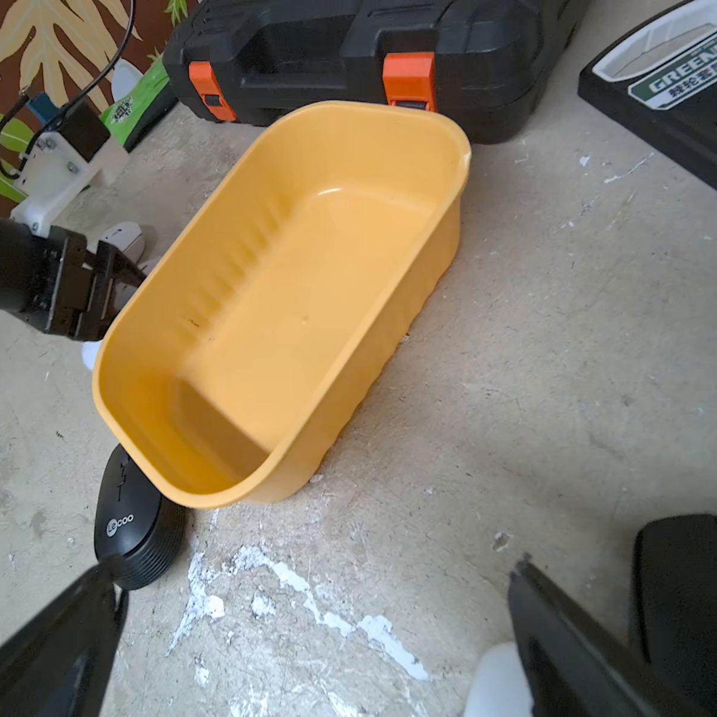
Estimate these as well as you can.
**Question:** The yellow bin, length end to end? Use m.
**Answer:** around 0.248 m

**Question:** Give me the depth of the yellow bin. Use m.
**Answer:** around 0.304 m

